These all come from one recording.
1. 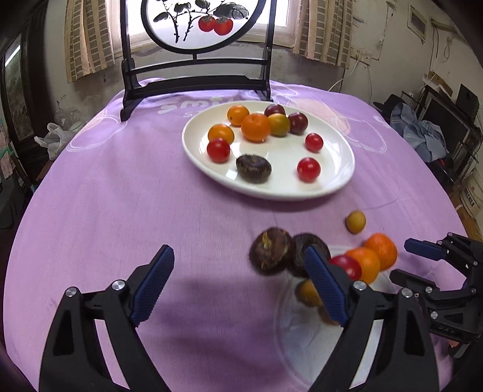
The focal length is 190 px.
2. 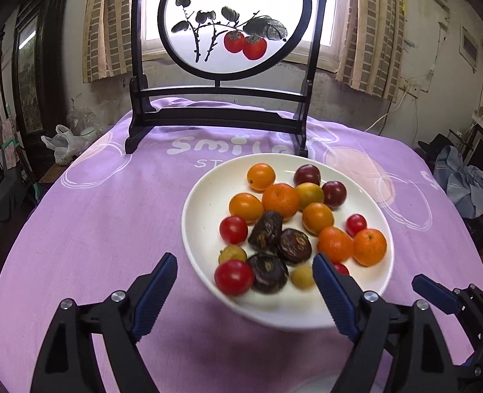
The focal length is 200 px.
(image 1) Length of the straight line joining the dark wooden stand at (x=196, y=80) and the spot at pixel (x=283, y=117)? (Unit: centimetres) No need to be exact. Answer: 25 cm.
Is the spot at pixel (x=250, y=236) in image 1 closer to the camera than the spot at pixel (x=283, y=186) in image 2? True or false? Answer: True.
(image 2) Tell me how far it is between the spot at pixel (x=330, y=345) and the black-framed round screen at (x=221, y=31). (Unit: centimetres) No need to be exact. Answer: 46 cm.
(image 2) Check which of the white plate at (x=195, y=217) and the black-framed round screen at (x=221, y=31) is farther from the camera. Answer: The black-framed round screen.
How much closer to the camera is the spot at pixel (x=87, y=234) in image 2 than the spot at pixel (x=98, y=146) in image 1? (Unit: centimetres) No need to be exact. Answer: 6 cm.
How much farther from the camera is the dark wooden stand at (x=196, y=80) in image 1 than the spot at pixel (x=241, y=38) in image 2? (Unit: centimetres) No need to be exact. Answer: 12 cm.
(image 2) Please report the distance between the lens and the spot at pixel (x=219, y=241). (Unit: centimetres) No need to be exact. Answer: 22 cm.
